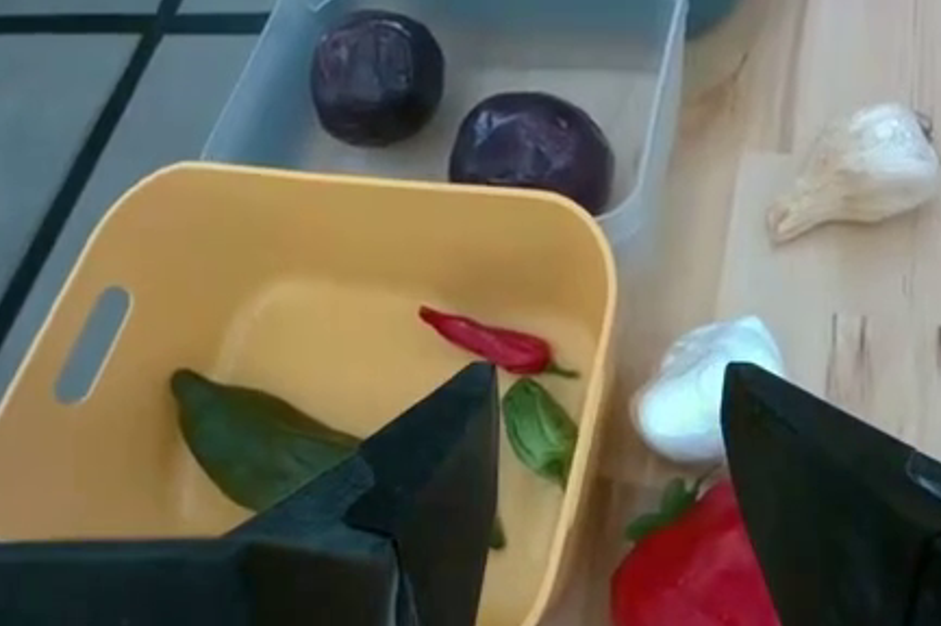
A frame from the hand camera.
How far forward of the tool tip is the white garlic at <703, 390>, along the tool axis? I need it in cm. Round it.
Approx. 9cm.
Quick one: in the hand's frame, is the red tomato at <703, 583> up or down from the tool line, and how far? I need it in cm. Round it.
Down 8cm.
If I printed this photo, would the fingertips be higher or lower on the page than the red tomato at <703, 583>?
Higher.
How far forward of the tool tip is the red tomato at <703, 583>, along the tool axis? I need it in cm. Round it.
Approx. 5cm.
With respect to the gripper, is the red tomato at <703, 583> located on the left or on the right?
Right.
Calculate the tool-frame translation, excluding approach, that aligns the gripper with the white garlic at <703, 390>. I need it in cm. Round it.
Right 4cm, down 5cm.
